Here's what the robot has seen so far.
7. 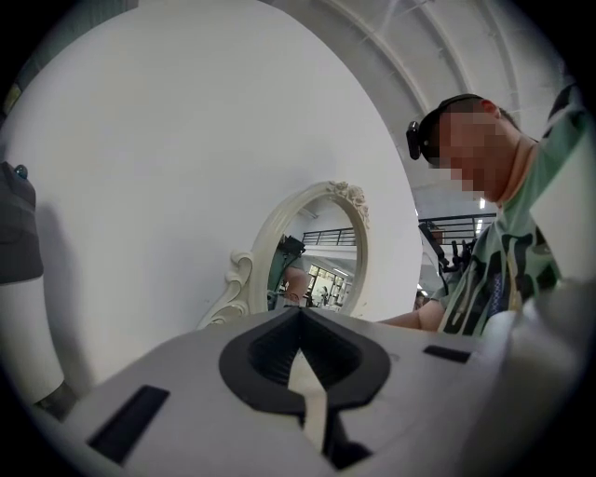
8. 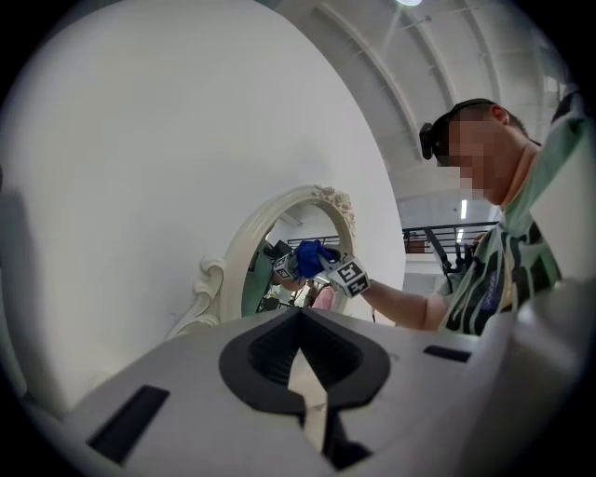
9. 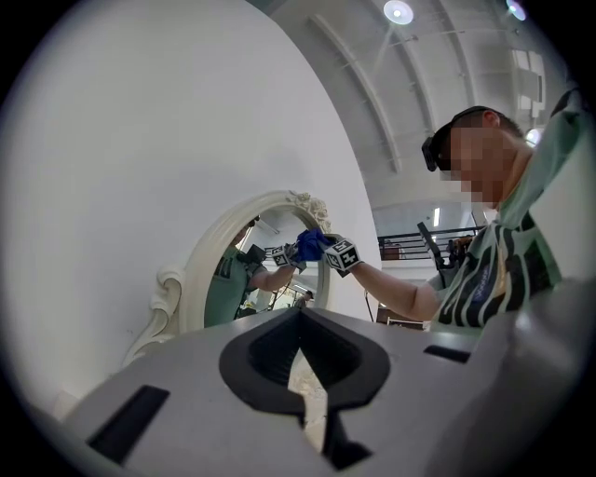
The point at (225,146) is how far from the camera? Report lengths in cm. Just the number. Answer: 31.6
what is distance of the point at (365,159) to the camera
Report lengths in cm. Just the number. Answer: 414.6
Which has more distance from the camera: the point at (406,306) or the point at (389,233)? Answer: point at (389,233)
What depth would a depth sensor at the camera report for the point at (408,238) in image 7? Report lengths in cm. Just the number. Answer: 110.6
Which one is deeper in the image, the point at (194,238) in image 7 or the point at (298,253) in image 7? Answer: point at (298,253) in image 7
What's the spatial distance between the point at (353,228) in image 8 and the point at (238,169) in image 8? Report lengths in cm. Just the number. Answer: 49.8
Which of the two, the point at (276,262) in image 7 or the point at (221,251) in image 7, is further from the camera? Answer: point at (276,262) in image 7
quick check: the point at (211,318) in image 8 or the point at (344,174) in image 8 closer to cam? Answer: point at (211,318) in image 8
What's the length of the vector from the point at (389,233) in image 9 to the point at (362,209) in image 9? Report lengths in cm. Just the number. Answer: 535.6
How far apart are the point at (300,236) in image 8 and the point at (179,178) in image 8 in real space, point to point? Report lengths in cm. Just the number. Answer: 37.8
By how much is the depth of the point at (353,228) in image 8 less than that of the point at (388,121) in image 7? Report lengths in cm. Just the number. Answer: 237.1
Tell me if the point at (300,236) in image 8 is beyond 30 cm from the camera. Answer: yes
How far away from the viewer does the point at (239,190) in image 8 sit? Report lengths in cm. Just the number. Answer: 33.4
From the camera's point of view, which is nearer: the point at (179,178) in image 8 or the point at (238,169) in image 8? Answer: point at (179,178) in image 8
